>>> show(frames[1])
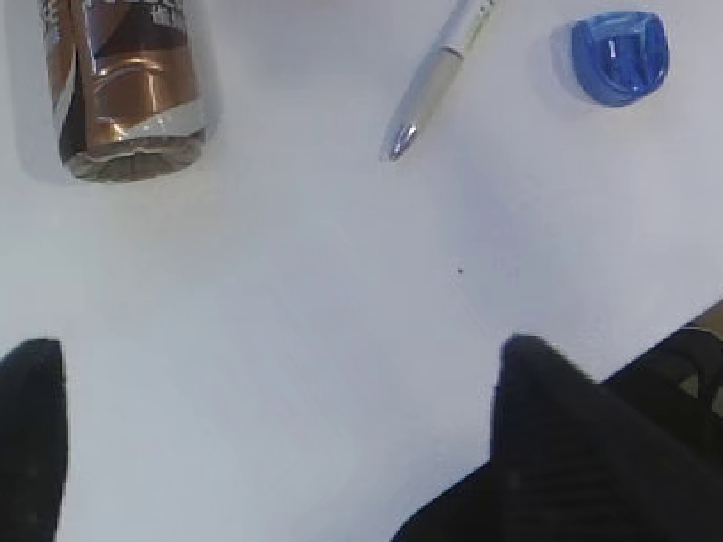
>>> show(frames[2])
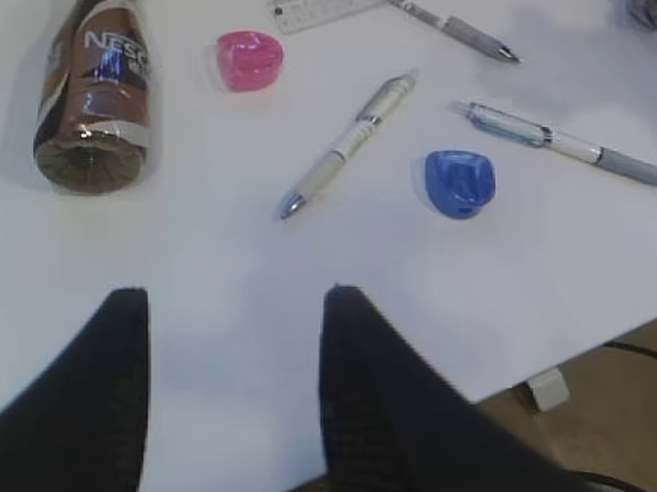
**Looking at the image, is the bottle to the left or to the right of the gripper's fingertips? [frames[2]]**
left

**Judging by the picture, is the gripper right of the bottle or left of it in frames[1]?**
right

